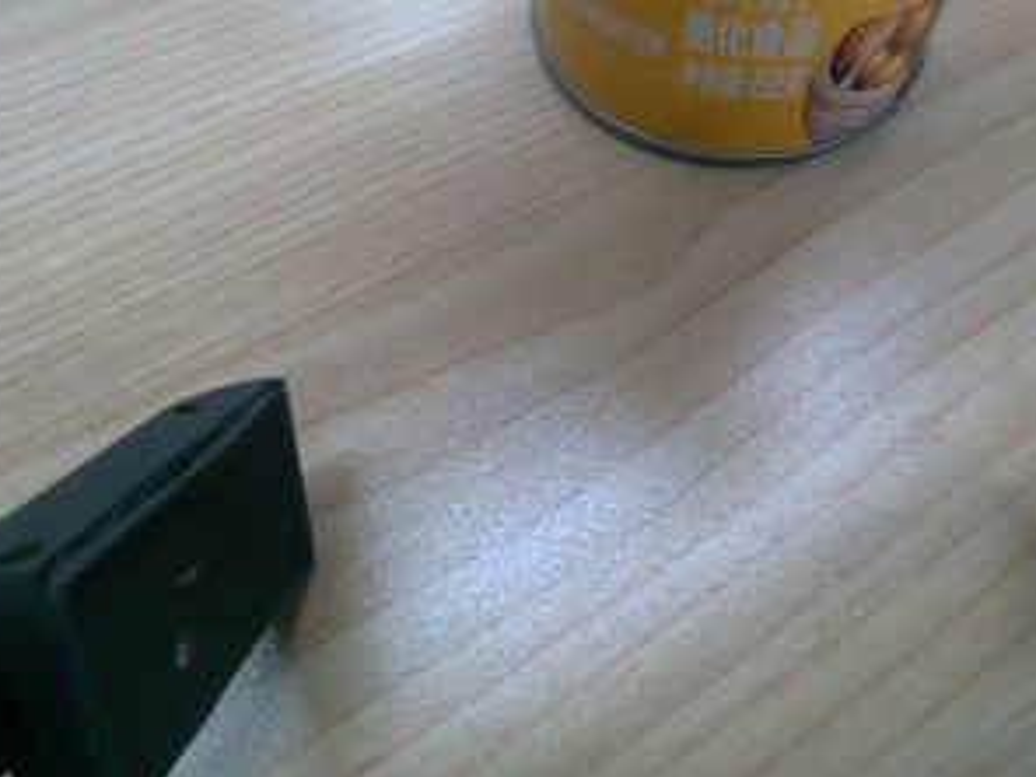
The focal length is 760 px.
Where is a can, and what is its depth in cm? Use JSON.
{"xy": [736, 82], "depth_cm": 10.7}
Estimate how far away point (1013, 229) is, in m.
0.12
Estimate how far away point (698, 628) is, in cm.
9.3
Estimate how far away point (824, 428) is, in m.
0.10
